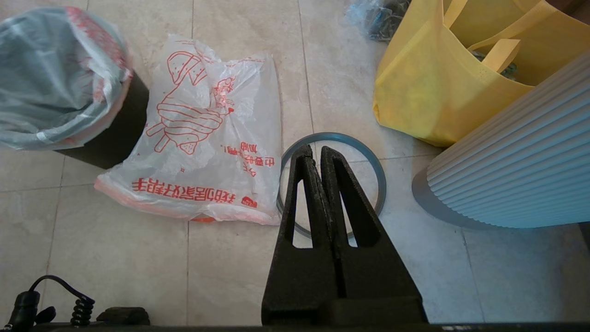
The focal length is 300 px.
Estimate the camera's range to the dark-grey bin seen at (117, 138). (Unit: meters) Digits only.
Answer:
0.558
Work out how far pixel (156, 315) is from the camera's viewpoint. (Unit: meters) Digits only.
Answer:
0.612
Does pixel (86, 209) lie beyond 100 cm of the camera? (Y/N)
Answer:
N
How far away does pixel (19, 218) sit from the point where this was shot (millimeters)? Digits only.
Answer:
665
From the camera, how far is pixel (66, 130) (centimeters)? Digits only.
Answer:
44.2
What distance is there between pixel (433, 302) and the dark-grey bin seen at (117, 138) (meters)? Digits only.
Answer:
0.721
